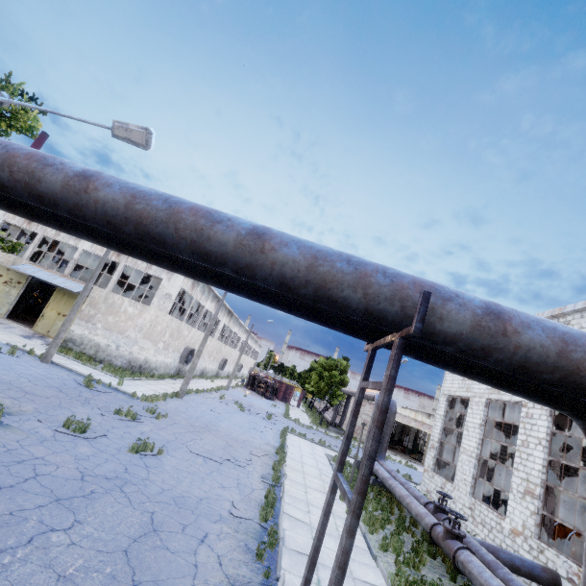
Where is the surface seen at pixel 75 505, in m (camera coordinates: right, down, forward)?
(-4.70, 4.59, 6.64)

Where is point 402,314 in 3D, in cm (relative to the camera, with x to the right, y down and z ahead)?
(96, 19, 274)

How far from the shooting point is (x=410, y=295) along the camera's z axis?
2.72m

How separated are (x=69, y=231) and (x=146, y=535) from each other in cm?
651

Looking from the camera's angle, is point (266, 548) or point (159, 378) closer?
point (266, 548)

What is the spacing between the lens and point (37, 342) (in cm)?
2248

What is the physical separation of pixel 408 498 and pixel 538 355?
13.9 meters

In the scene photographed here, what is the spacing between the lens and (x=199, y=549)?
684 cm

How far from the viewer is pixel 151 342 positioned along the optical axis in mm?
24696

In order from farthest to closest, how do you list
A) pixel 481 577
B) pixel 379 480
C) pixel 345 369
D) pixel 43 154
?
pixel 345 369
pixel 379 480
pixel 481 577
pixel 43 154

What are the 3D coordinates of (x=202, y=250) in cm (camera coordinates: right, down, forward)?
(-87, -41, 292)

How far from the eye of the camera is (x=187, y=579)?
19.2 ft

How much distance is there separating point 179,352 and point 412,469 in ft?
88.9

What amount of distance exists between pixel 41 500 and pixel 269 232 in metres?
7.83

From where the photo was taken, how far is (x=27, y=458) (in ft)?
25.1

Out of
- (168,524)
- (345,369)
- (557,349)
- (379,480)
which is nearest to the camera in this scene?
(557,349)

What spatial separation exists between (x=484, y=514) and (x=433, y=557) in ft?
18.3

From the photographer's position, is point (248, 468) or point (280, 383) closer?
point (248, 468)

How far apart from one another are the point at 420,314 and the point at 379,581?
31.1ft

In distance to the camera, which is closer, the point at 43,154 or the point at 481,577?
the point at 43,154

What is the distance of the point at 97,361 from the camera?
2378 centimetres

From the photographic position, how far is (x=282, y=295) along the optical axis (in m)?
3.74

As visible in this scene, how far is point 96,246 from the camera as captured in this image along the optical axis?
26367 mm
